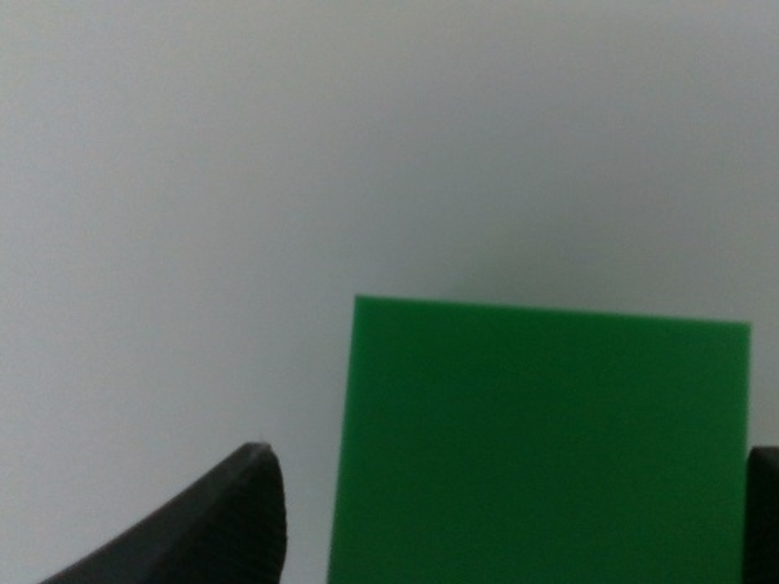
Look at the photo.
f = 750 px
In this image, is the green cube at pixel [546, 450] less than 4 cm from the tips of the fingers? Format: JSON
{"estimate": true}

